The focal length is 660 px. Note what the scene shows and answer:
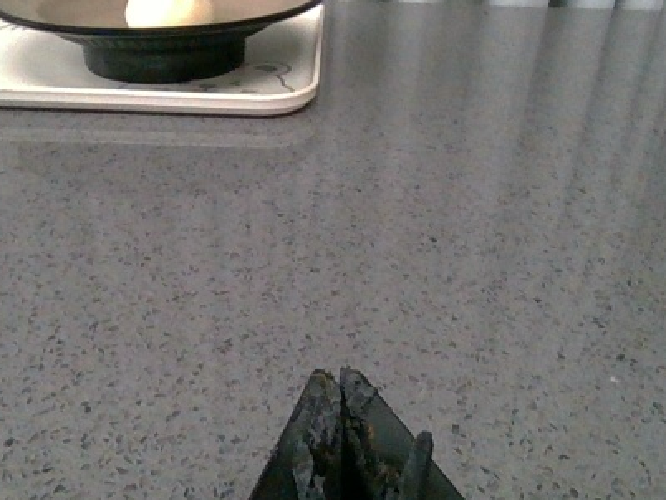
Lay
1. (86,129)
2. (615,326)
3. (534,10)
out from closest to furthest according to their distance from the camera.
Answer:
(615,326), (86,129), (534,10)

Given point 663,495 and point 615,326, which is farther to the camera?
point 615,326

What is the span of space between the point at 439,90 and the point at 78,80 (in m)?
0.24

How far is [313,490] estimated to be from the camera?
0.07m

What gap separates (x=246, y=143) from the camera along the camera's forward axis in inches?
13.95

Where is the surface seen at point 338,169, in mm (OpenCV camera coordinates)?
(2, -40, 331)

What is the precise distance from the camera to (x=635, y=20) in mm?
627

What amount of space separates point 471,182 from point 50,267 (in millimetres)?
196

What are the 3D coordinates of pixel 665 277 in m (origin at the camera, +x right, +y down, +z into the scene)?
(0.125, 0.010, 0.263)

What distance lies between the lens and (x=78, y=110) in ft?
1.27

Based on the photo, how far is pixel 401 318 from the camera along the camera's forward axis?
231 millimetres

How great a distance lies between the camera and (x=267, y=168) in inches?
12.97

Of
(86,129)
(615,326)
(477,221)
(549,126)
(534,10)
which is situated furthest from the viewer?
(534,10)

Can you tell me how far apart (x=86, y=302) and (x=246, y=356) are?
0.212 ft

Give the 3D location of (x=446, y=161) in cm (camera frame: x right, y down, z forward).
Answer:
(5.8, -4.6, 34.6)

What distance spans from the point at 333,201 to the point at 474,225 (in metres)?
0.06

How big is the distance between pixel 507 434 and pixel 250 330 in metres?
0.09

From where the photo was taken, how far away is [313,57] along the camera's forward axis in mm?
471

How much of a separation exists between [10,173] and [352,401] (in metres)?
0.28

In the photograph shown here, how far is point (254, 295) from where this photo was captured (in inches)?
9.34

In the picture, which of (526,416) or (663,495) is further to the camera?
(526,416)

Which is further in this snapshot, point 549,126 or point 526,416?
point 549,126

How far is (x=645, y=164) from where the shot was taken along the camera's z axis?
0.35 metres
